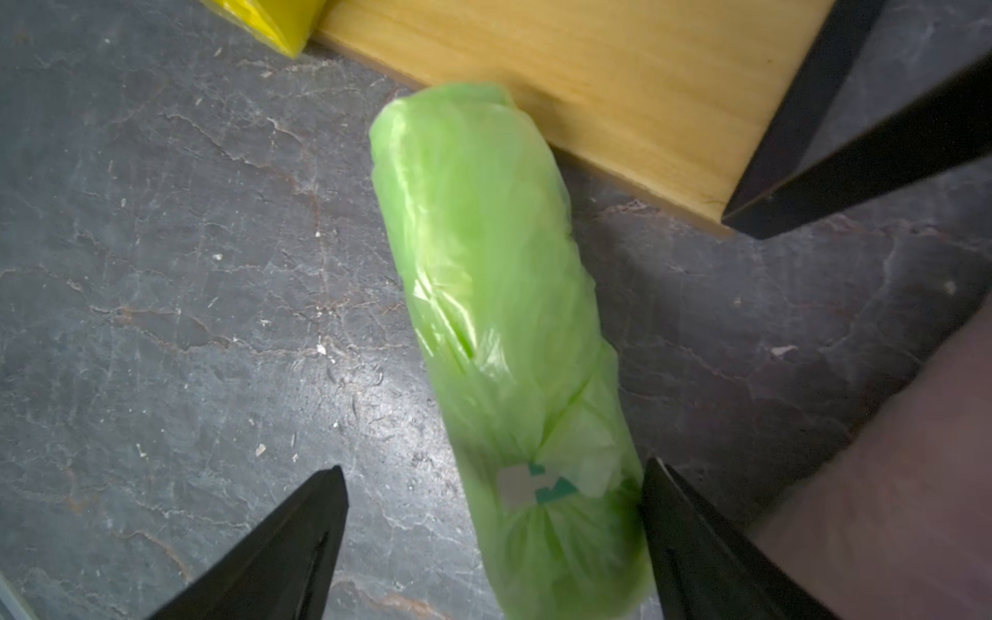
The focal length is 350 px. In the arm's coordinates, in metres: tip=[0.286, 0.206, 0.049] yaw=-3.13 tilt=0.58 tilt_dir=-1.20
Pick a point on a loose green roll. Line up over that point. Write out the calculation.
Loose green roll: at (499, 321)
Going straight down, the gripper lands at: (514, 447)
Offset right in the image ~ 0.005 m, after correcting for the viewing angle (in raw pixels, the point is left of the landing spot)
Offset up in the image ~ 0.045 m
Image right, in the arm's axes = (cos(yaw), sin(yaw)) = (cos(-3.13), sin(-3.13)) = (-1.000, -0.012)
Image up, in the arm's axes = (-sin(yaw), cos(yaw)) = (0.012, -1.000)
Move = offset right * image right + offset up * image up = 0.005 * (-1.000, -0.012) + 0.045 * (0.012, -1.000) = (-0.004, -0.045) m
Goal = tip + move = (0.286, 0.206) + (-0.004, -0.045) = (0.282, 0.161) m
Distance to move = sqrt((-0.004)**2 + (-0.045)**2) = 0.045 m
Already lined up (within 0.02 m)? 0.045 >= 0.02, so no
